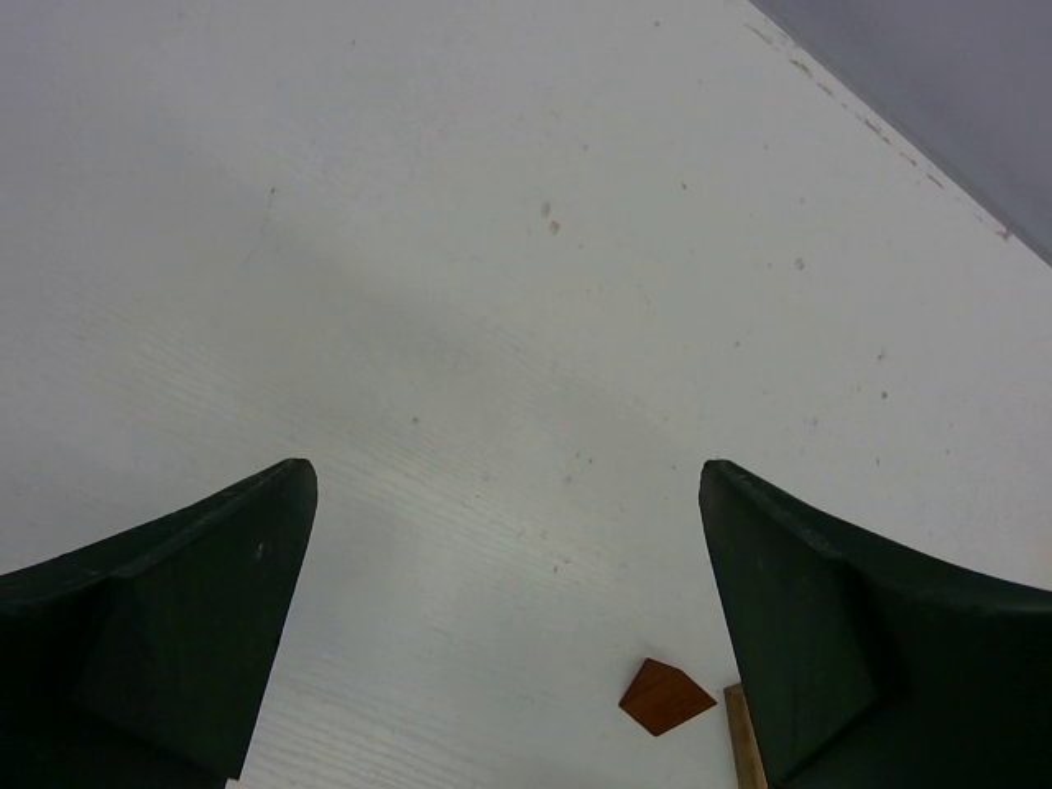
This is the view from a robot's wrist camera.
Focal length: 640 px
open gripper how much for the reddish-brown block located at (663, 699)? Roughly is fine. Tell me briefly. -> 3 cm or so.
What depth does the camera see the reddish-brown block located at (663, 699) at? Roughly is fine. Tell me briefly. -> Around 33 cm.
